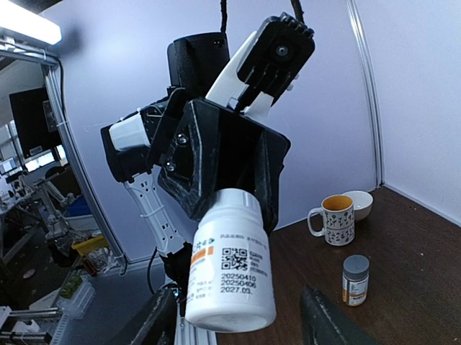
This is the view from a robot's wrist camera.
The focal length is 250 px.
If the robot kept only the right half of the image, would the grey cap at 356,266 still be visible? yes
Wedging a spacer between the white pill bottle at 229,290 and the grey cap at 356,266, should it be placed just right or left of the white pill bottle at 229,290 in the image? right
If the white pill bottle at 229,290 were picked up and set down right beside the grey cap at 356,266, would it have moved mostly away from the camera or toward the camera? away from the camera
